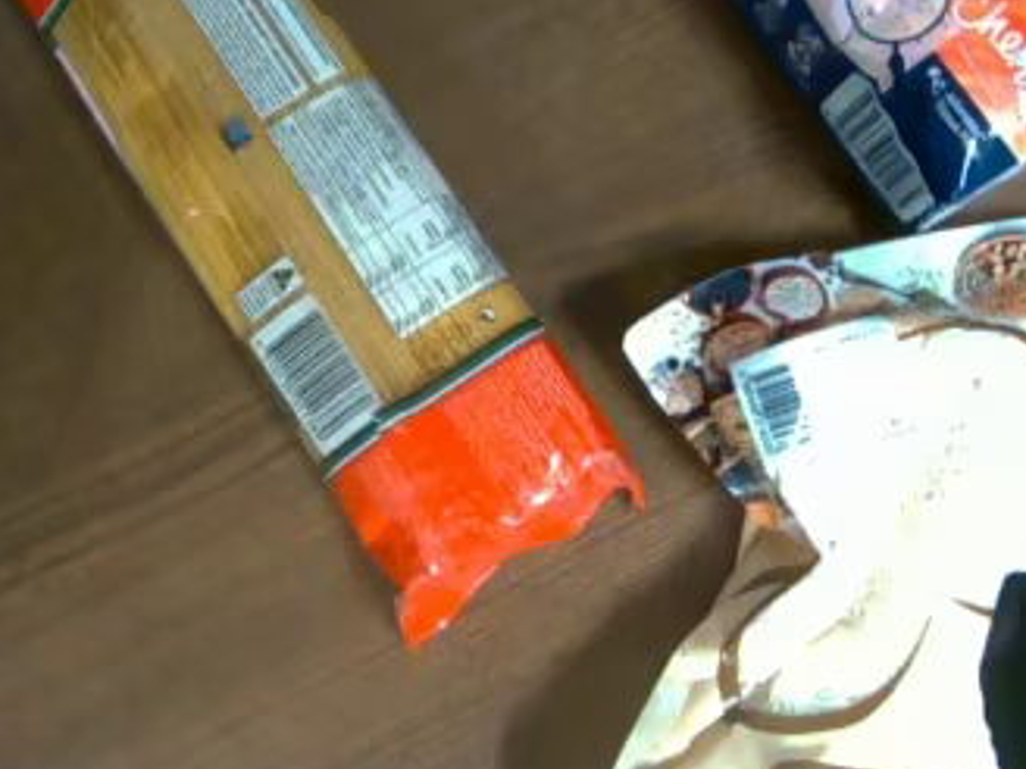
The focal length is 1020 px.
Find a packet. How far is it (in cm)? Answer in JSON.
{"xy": [455, 436], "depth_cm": 30.3}
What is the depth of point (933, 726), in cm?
28.9
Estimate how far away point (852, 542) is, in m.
0.29
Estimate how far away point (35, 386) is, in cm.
35.4
